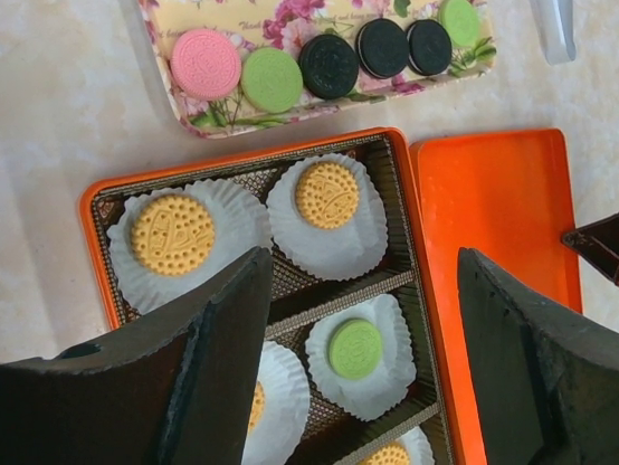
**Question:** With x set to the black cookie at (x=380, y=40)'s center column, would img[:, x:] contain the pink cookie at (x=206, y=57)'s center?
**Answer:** No.

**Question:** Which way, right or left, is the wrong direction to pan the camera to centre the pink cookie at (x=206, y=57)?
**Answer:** Right.

